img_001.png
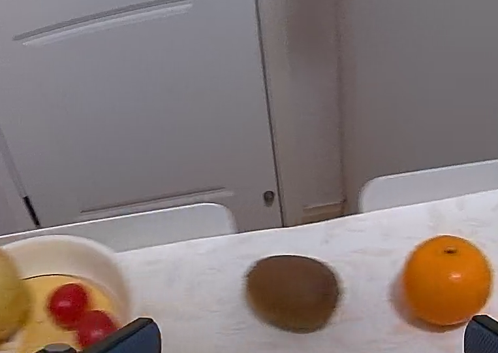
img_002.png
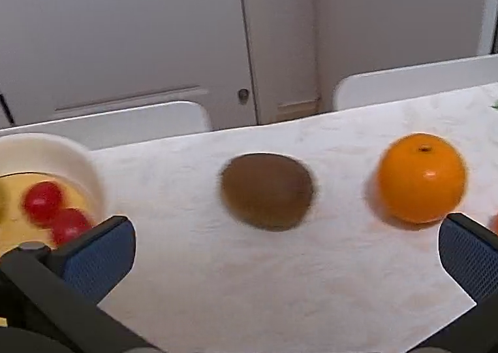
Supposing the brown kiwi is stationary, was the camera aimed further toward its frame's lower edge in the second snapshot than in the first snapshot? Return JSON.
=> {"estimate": "yes"}
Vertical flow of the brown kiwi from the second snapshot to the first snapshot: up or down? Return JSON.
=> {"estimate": "down"}
